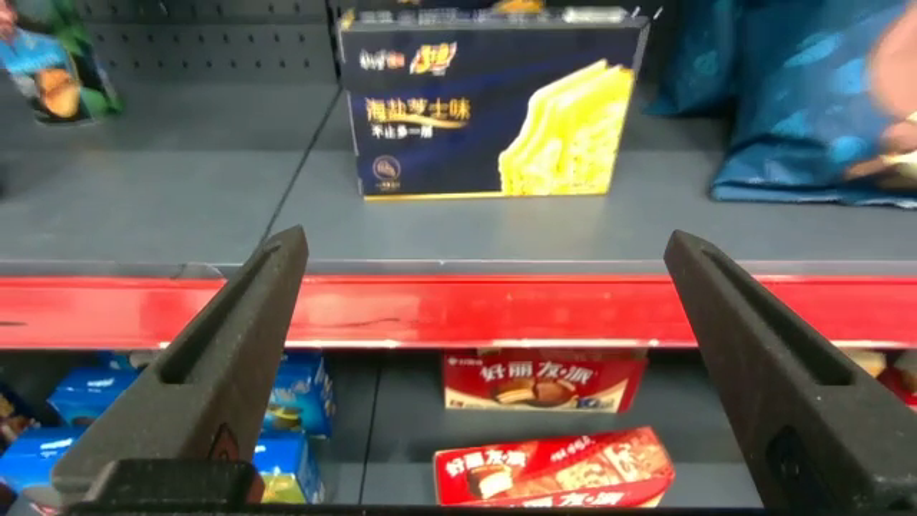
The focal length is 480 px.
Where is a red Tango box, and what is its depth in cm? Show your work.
Position in the image: (606, 470)
Opposite edges: (434, 467), (672, 467)
Size in pixels = 672 - 434 = 238 px
Real size ≈ 25.5 cm
Depth = focal length · real size / size in pixels = 480 · 25.5 / 238 = 51.4 cm
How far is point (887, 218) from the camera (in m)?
0.296
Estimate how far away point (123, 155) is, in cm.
35.4
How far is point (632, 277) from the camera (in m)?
0.262
